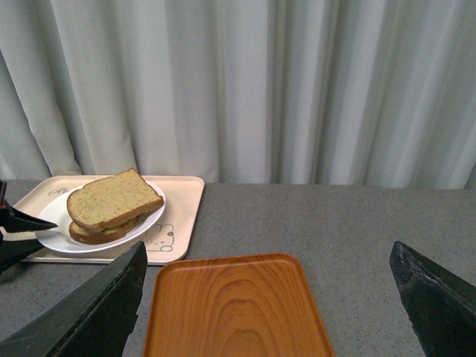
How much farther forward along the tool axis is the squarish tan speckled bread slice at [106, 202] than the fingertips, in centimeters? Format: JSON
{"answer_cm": 32.8}
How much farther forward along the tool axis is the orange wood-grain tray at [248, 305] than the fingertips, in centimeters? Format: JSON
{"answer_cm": 18.7}
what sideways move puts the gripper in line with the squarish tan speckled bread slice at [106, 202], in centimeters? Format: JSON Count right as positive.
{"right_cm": -22.6}
